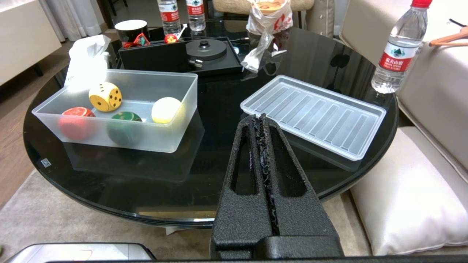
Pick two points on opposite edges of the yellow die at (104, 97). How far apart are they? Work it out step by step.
True size ≈ 6.5 cm
Endpoints: (92, 104), (120, 90)
Apparent size = √((120 − 92)² + (104 − 90)²) = 31 px
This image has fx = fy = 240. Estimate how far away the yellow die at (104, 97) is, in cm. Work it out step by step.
Depth = focal length × true size ÷ apparent size = 240 × 6.5 ÷ 31 = 50.3 cm
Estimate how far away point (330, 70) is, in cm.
66.7
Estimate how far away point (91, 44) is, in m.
0.600
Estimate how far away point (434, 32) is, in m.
0.876
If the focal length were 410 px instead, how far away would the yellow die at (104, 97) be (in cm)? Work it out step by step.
Depth = focal length × true size ÷ apparent size = 410 × 6.5 ÷ 31 = 86.0 cm
